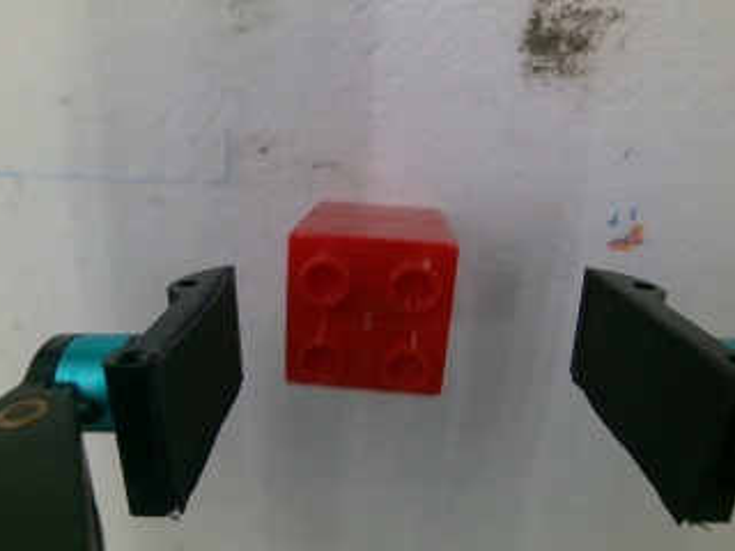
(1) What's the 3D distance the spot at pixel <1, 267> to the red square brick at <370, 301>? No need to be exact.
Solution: Best guess: 11 cm.
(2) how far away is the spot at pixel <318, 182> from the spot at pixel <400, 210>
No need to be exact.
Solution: 2 cm or so.
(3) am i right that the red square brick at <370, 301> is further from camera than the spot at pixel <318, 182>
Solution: no
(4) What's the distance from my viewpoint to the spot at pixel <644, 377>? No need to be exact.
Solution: 8 cm or so.
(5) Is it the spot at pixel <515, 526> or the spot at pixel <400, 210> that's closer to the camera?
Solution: The spot at pixel <400, 210> is closer.
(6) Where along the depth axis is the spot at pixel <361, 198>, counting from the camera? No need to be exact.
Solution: The camera is 13 cm from the spot at pixel <361, 198>.
